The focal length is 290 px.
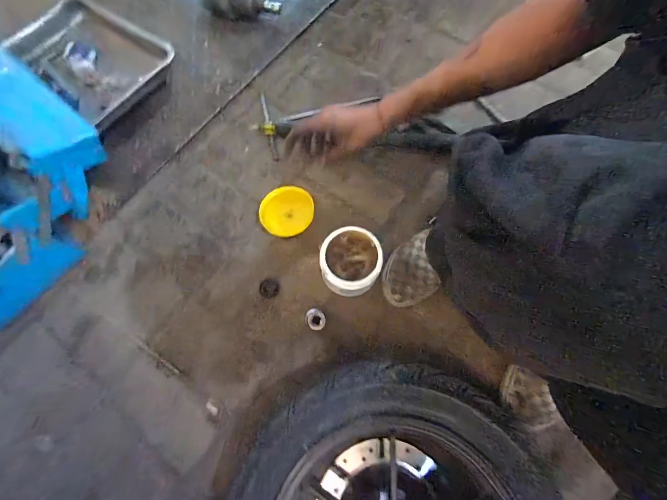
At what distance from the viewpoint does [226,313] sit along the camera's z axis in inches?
20.72

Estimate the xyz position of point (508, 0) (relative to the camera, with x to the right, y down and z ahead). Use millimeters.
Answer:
(446, -634, 737)

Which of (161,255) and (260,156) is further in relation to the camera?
(260,156)

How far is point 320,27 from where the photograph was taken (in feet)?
2.416

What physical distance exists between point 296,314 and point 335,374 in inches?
5.63

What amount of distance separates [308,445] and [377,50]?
0.820 metres

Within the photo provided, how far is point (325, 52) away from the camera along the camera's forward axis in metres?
0.717

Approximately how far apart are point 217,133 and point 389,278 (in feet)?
1.654

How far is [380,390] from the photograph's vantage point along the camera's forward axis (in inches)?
15.51

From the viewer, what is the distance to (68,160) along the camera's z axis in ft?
1.475

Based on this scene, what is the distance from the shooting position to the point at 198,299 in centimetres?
53.2

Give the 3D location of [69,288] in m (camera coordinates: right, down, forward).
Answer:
(-0.515, 0.075, 0.565)

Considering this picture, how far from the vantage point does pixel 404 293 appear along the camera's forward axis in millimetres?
495

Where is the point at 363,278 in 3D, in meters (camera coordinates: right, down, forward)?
(0.048, 0.045, 0.463)

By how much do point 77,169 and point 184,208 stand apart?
173 millimetres

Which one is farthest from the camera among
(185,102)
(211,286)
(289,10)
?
(289,10)

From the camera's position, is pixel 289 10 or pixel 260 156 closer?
pixel 260 156

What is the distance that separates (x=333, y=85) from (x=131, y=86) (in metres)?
0.477

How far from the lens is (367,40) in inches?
28.15

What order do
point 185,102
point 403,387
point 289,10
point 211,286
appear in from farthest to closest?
point 289,10
point 185,102
point 211,286
point 403,387

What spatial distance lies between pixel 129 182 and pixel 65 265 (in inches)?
8.07

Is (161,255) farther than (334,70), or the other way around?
(334,70)

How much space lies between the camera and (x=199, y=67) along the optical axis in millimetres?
709
